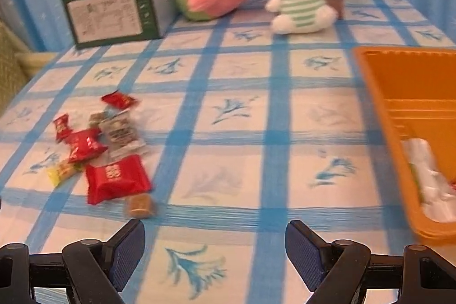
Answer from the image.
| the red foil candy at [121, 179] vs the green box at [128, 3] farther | The green box |
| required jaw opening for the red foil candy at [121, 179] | 3.6 centimetres |
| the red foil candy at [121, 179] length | 6.2 centimetres |
